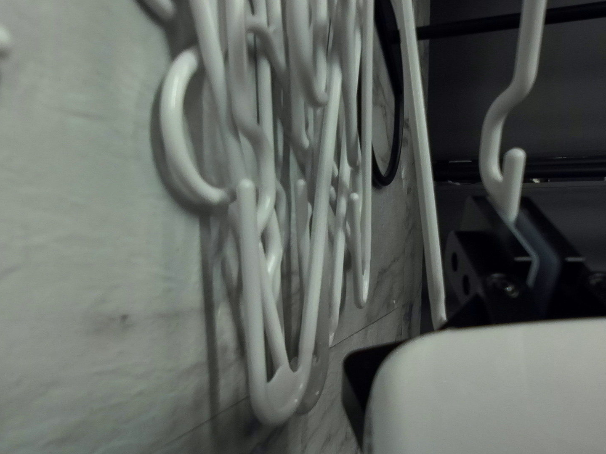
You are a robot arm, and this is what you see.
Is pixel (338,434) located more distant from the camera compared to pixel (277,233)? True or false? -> True
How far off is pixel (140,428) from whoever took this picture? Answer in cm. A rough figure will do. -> Roughly 12 cm from the viewpoint.
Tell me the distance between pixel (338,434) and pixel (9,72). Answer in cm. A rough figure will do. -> Roughly 27 cm.
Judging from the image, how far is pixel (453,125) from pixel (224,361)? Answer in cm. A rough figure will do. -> I'd say 72 cm.
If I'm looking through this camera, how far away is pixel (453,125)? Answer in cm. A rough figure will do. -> 78 cm or so.
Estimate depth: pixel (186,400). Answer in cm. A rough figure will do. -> Around 14 cm.
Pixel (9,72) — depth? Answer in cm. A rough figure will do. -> It's 9 cm away.
